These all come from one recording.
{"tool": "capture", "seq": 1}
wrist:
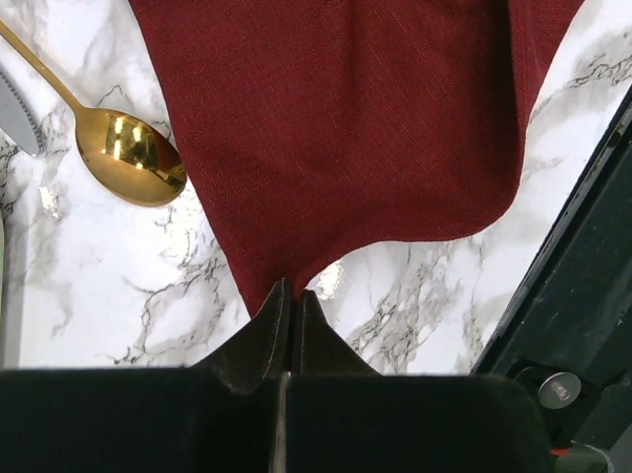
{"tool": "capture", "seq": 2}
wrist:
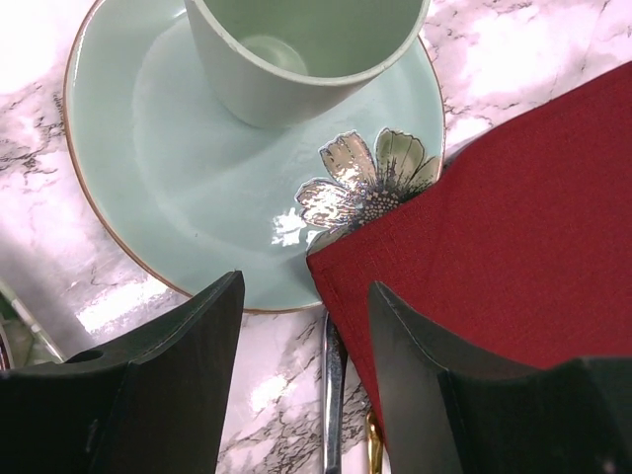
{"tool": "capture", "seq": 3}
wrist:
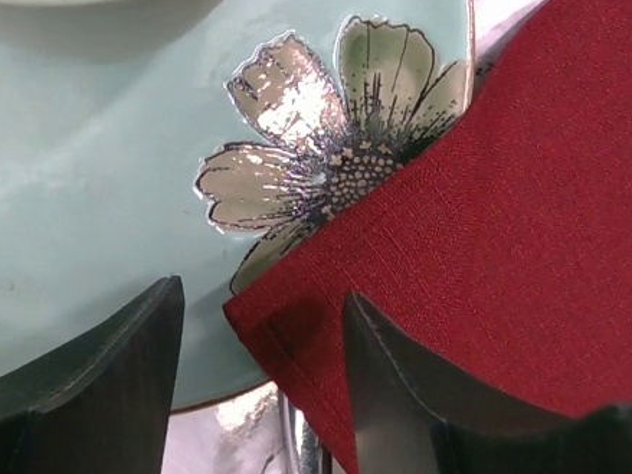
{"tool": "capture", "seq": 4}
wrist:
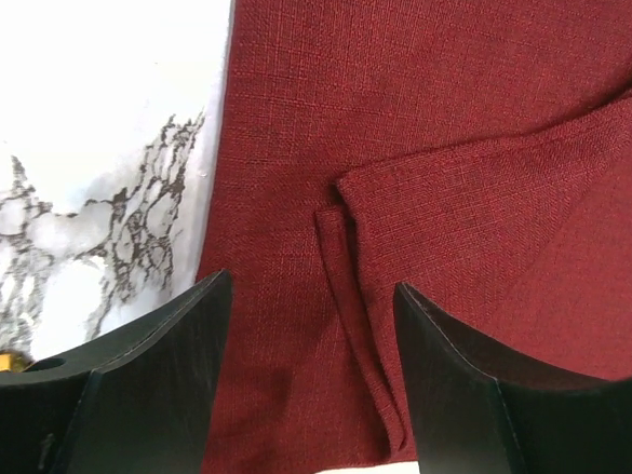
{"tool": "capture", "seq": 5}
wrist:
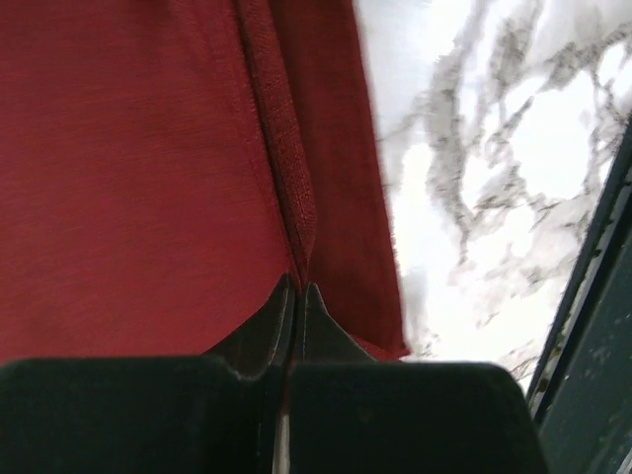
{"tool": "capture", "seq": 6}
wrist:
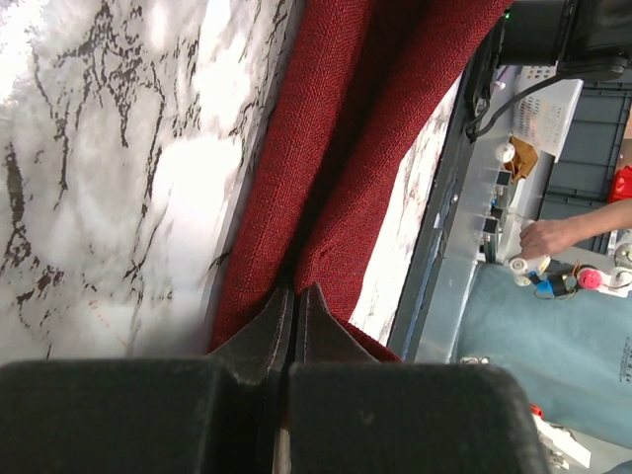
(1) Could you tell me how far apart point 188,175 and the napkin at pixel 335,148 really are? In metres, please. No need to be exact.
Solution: 0.06 meters
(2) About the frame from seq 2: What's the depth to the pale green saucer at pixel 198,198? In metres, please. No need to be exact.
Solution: Approximately 0.20 meters.
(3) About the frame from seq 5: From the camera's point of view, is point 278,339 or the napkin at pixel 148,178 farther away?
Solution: My answer is the napkin at pixel 148,178.
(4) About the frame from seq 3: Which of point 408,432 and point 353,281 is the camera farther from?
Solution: The more distant is point 353,281.
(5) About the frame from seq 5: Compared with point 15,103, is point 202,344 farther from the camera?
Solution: Yes.
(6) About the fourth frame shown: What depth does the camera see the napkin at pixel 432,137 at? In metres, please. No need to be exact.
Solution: 0.17 meters from the camera.
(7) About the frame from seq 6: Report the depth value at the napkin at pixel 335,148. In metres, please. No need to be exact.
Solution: I'd say 0.14 meters.
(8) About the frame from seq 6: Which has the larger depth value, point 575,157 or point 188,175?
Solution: Point 575,157 is more distant.
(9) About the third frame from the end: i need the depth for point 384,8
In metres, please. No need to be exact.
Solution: The depth is 0.15 meters.
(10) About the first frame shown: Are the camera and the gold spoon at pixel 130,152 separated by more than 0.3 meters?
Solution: No.
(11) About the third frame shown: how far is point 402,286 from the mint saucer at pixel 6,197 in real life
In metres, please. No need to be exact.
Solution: Roughly 0.12 meters.
